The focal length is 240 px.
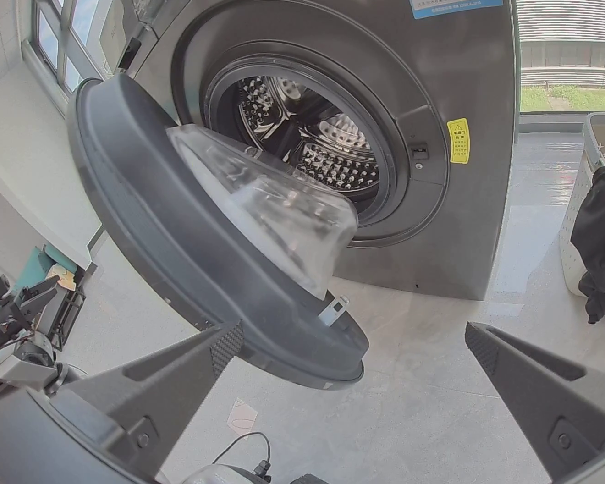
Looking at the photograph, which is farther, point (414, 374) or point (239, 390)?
point (239, 390)

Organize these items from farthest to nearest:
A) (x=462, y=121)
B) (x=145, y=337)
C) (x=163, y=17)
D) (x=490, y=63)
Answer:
(x=145, y=337) → (x=163, y=17) → (x=462, y=121) → (x=490, y=63)

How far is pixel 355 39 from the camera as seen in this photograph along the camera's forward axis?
0.15m

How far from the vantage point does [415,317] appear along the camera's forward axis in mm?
565

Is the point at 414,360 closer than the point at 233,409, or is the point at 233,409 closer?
the point at 414,360

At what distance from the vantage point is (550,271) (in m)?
0.41

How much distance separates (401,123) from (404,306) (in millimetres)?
519

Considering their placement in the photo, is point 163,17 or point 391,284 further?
point 391,284

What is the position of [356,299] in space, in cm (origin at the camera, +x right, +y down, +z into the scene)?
(15.3, 17.0, 68.5)

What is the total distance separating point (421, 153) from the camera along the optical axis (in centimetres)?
22.4

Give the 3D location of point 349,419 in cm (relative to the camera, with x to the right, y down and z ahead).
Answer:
(9.6, 43.7, 51.4)

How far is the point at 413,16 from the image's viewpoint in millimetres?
113

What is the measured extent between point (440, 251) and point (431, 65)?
30.9cm

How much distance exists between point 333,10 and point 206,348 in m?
0.23

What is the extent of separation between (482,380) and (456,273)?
264 mm

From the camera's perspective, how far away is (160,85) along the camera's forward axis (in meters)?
0.32

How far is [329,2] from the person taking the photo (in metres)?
0.13

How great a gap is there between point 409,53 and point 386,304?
0.60 m

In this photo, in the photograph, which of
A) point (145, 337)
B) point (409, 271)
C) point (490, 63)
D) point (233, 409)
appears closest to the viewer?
point (490, 63)

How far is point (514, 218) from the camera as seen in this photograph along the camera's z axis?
52.5 cm

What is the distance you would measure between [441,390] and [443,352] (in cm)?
8.8

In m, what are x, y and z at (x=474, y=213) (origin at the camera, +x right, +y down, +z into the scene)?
(0.219, -0.031, 0.256)

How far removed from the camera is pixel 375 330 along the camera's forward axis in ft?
1.98
